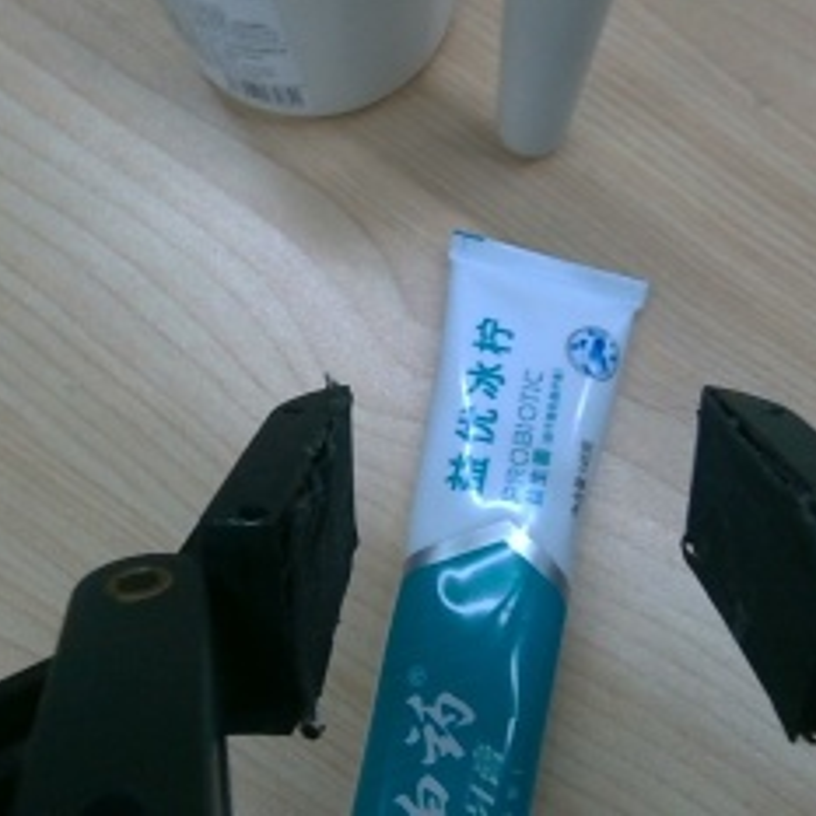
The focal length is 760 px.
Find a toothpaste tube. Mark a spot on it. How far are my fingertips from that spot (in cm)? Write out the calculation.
Where the fingertips would meet: pixel (521, 439), depth ~ 11.2 cm
Toothpaste tube: pixel (541, 309), depth ~ 16.7 cm
Forward = object depth - fingertip depth = 16.7 - 11.2 = 5.5 cm
Right of the fingertips ~ 0.9 cm
Down from the fingertips ~ -2.5 cm
Straight-line distance = sqrt(forward**2 + right**2 + down**2) = sqrt(5.5**2 + 0.9**2 + (-2.5)**2) = 6.1 cm
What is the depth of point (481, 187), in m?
0.186
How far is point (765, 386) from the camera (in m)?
0.176
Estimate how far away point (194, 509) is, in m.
0.169
